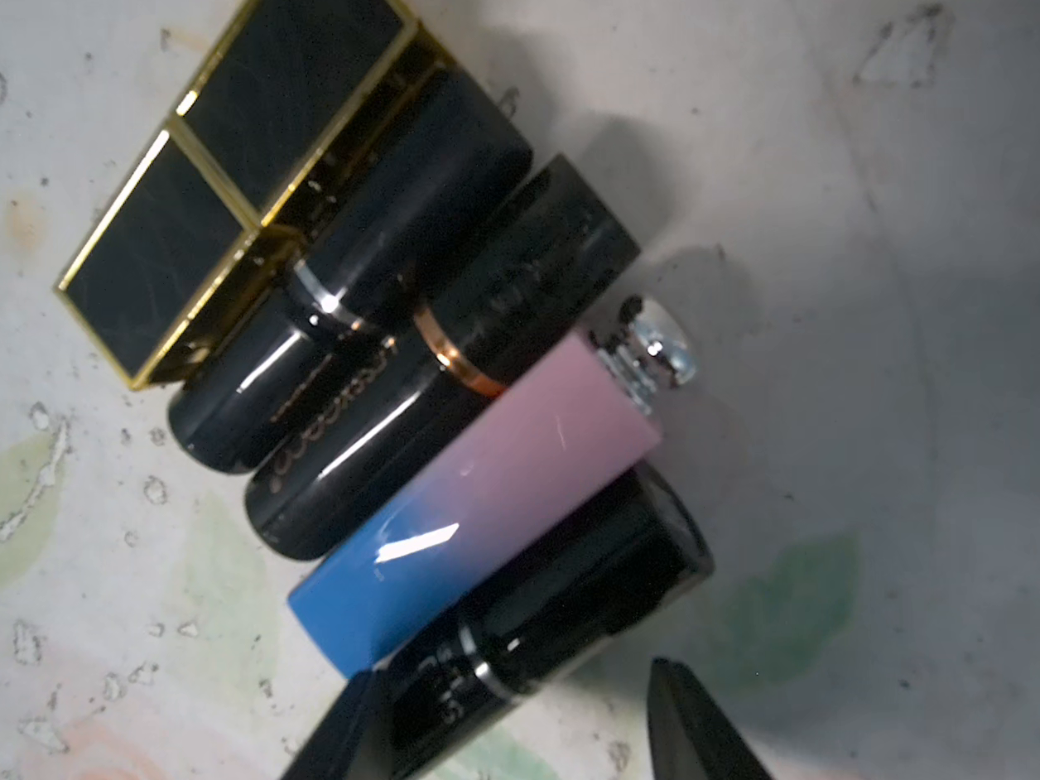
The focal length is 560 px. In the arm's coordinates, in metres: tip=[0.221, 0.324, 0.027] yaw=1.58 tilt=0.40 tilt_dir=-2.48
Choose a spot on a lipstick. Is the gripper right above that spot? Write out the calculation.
Lipstick: pixel (552, 247)
Going straight down, the gripper lands at: (511, 689)
Error right in the image ≈ 0.006 m
Error up in the image ≈ 0.068 m
Image right, in the arm's axes = (cos(yaw), sin(yaw)) = (cos(1.58), sin(1.58)) = (-0.009, 1.000)
Image up, in the arm's axes = (-sin(yaw), cos(yaw)) = (-1.000, -0.009)
Move = error right × image right + error up × image up = 0.006 × (-0.009, 1.000) + 0.068 × (-1.000, -0.009) = (-0.068, 0.005) m
Target = tip + move = (0.221, 0.324) + (-0.068, 0.005) = (0.153, 0.329) m
Distance to move = √((-0.068)² + 0.005²) = 0.068 m
Lined up (within 0.02 m)? 0.068 ≥ 0.02, so no
